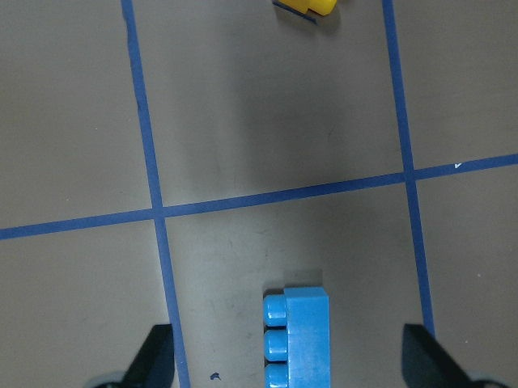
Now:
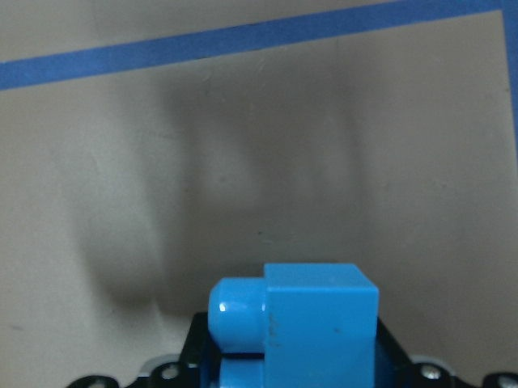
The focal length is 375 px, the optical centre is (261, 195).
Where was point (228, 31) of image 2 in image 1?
[286, 190]
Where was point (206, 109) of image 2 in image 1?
[276, 221]
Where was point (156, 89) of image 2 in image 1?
[256, 213]
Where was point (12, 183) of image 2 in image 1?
[196, 249]
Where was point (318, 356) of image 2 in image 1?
[318, 325]
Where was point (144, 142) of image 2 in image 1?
[249, 234]
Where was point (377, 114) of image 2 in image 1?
[349, 225]
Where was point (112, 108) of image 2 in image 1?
[237, 220]
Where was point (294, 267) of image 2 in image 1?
[310, 290]
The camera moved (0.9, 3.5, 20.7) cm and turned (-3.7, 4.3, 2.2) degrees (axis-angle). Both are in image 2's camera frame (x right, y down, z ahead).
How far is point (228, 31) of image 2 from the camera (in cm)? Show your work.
Same point in image 1: (286, 190)
Lens distortion: small
Corrected for the turn = (286, 190) rotated by (3.7, -4.3, -2.2) degrees = (257, 165)
Parallax in y = 165 - 31 = 134 px
Pixels from centre = 165 - 195 = -30 px
Depth = (focal length · move down - pixels from centre · move ahead) / parallax = (375 · 3.5 - (-30) · 20.7) / 134 = (1312.5 - (-621)) / 134 = 1933.5 / 134 = 14.4 cm
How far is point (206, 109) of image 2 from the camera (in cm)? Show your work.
Same point in image 1: (276, 221)
Lens distortion: small
Corrected for the turn = (276, 221) rotated by (3.7, -4.3, -2.2) degrees = (248, 197)
Parallax in y = 197 - 109 = 88 px
Pixels from centre = 197 - 195 = 2 px
Depth = (focal length · move down - pixels from centre · move ahead) / parallax = (375 · 3.5 - 2 · 20.7) / 88 = (1312.5 - 41.4) / 88 = 1271.1 / 88 = 14.4 cm
